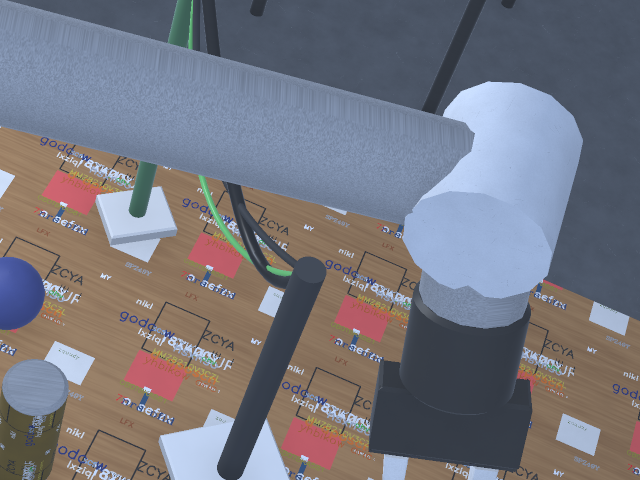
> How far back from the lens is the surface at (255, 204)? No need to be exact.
1.6 m
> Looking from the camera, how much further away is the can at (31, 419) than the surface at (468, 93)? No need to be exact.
0.4 m
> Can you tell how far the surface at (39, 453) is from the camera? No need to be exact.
1.3 m
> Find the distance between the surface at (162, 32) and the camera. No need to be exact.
2.8 m
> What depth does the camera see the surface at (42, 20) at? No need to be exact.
0.7 m
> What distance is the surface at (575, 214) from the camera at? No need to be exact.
2.8 m
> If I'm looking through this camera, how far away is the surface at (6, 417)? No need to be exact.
1.2 m
